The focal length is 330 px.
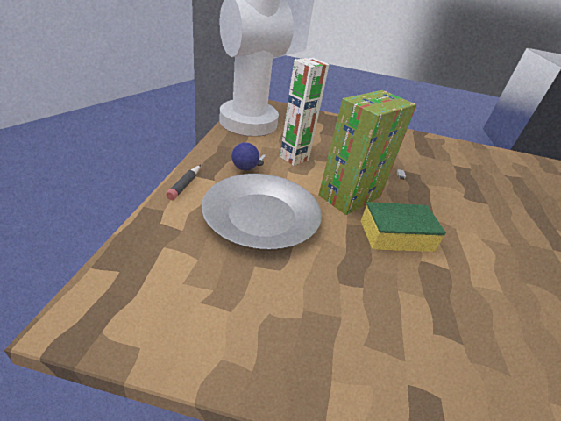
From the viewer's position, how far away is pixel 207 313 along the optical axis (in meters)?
0.37

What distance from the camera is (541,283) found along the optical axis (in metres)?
0.48

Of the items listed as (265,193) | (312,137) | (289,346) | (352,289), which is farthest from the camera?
(312,137)

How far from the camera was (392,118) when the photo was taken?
46.6 cm

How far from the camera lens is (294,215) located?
1.698ft

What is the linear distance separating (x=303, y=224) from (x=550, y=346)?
0.33 meters

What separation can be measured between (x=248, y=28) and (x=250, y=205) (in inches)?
12.59

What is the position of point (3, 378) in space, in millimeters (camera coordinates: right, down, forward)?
(-885, 536, 1062)

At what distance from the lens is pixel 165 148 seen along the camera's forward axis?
229.8cm

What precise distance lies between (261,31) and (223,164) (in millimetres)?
249

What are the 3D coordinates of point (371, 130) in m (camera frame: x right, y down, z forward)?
(0.123, -0.109, 0.452)

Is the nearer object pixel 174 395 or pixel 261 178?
pixel 174 395

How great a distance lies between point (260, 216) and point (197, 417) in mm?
273

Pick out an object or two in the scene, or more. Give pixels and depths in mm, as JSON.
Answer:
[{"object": "marker", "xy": [182, 183], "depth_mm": 527}, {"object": "ball", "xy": [245, 156], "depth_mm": 572}, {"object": "sponge", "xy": [401, 227], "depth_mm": 470}, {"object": "box", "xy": [364, 148], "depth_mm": 471}]

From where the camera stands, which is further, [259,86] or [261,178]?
[259,86]

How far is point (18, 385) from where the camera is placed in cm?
105.3

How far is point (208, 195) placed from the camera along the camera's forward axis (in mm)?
506

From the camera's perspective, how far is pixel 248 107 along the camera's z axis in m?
0.70
